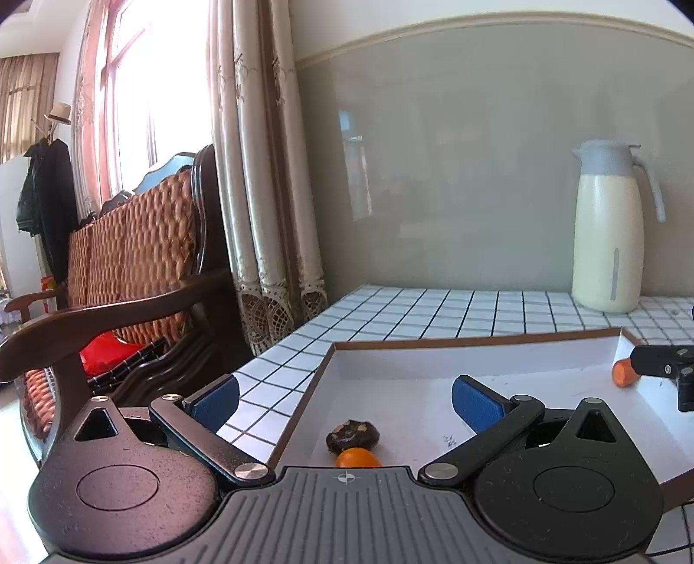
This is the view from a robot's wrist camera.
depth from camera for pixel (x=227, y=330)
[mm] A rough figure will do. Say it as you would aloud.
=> Seven hundred fifty-seven millimetres
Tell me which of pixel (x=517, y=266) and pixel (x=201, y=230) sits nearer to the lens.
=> Pixel (x=517, y=266)
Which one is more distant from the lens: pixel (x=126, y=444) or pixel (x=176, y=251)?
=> Pixel (x=176, y=251)
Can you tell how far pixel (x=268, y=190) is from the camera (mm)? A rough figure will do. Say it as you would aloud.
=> Six hundred twenty-nine millimetres
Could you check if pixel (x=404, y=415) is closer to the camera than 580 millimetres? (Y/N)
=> Y
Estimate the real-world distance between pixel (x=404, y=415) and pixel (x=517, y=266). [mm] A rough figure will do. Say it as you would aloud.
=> Four hundred thirty millimetres
